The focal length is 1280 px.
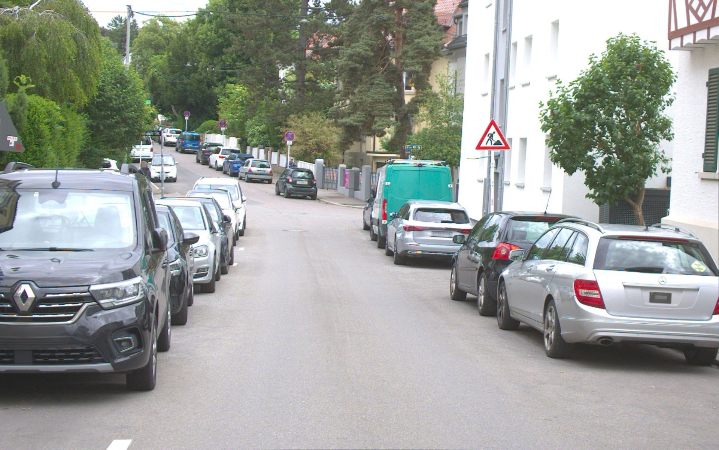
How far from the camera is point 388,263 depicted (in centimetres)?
2957

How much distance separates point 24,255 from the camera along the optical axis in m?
10.0

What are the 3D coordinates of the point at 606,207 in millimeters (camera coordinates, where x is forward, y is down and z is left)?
(29160, -302, -5676)

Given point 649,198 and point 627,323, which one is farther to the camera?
point 649,198

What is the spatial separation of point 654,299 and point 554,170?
63.0 feet

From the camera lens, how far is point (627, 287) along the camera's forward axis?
41.1ft

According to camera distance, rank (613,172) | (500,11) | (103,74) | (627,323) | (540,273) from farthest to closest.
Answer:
(500,11), (103,74), (613,172), (540,273), (627,323)

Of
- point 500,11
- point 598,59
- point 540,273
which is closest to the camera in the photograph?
point 540,273

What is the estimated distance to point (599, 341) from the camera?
1257cm

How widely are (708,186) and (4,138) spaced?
11092 millimetres

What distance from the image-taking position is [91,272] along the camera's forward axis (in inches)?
378

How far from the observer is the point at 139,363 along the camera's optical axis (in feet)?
31.1

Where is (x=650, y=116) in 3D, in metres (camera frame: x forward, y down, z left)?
(25.75, -2.06, -5.88)

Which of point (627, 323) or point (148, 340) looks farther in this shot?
point (627, 323)

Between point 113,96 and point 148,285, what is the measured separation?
2962cm

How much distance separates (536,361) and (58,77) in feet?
76.2

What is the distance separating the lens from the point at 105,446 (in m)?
8.05

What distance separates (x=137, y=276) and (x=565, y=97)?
21.9 meters

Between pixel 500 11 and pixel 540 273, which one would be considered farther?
pixel 500 11

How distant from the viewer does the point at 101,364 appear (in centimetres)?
932

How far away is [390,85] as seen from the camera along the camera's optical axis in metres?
63.3

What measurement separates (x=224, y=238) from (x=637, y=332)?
9828 mm

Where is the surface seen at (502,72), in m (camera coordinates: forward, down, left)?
(40.12, -4.60, -4.54)
